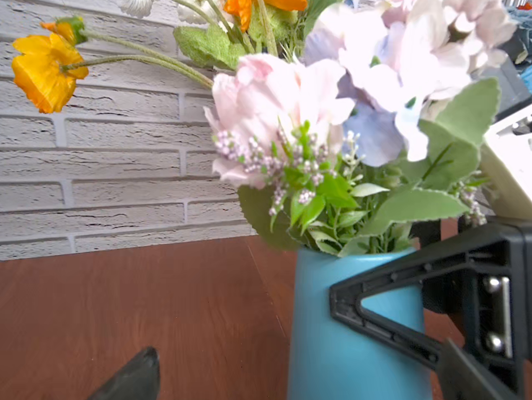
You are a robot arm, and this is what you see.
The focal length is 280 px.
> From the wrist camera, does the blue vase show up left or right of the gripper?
right
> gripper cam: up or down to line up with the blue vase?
down
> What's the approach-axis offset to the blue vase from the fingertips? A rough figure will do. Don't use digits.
two centimetres
